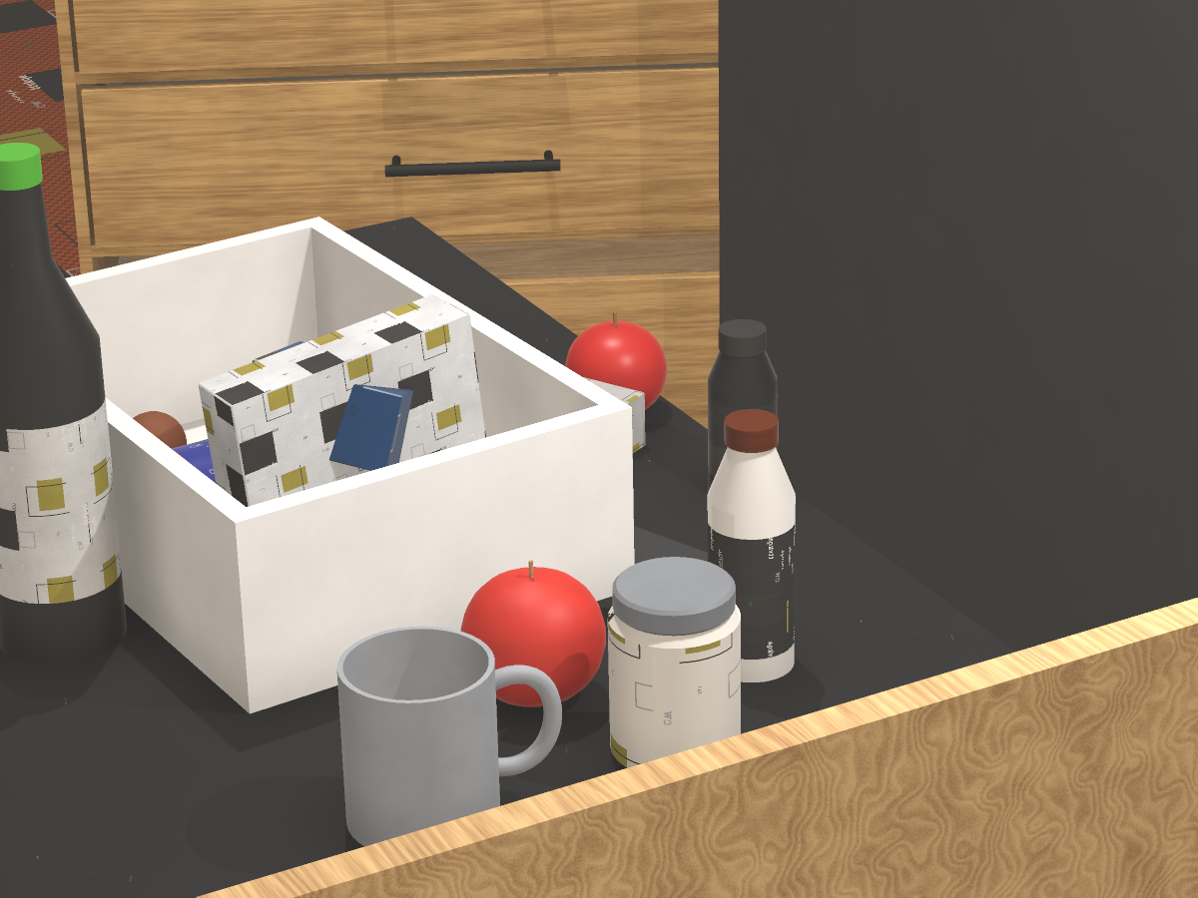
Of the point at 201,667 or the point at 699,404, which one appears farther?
the point at 699,404

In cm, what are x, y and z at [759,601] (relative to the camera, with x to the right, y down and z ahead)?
(9.0, 8.5, 179.9)

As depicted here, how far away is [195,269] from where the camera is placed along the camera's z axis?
6.918 ft

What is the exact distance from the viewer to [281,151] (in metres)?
2.912

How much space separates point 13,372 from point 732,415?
399 millimetres

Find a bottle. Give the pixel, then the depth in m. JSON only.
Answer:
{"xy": [51, 446], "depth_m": 1.798}

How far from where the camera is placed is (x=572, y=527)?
6.175ft

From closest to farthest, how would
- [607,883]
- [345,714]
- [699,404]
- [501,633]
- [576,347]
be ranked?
[607,883]
[345,714]
[501,633]
[576,347]
[699,404]

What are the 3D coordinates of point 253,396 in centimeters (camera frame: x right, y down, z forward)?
(-19.7, -3.0, 182.8)

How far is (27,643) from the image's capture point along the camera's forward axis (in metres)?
1.853

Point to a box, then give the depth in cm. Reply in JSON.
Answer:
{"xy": [310, 390], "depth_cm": 184.9}

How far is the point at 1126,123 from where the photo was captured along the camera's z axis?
212.0 cm

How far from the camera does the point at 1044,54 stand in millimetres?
2186

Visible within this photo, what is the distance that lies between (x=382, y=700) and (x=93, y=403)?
11.71 inches

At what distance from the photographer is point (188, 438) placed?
83.65 inches

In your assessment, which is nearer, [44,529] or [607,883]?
[607,883]

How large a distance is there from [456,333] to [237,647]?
0.238 meters

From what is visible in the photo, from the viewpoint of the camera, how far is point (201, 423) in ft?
7.040
